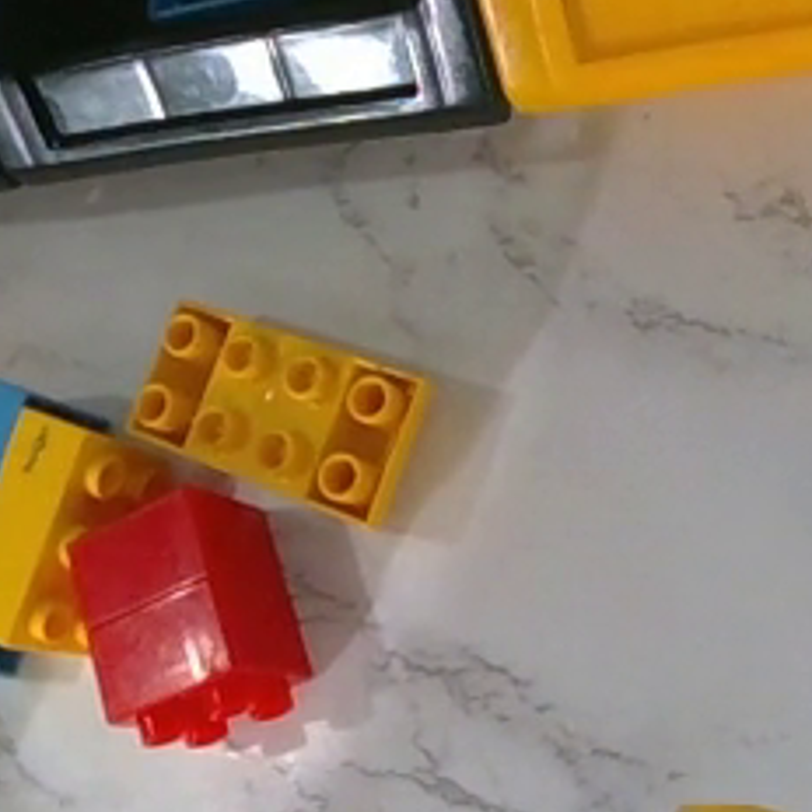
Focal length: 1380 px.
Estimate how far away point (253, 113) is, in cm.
28.7
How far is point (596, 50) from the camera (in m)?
0.250
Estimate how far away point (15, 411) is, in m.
0.299
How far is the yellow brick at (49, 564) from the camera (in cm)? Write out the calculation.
True size ≈ 4.7 cm
Edge pixels: (18, 648), (99, 436)
Apparent size = √((99 - 18)² + (648 - 436)²) = 227 px
Depth = focal length · true size / apparent size = 1380 · 4.7 / 227 = 28.6 cm
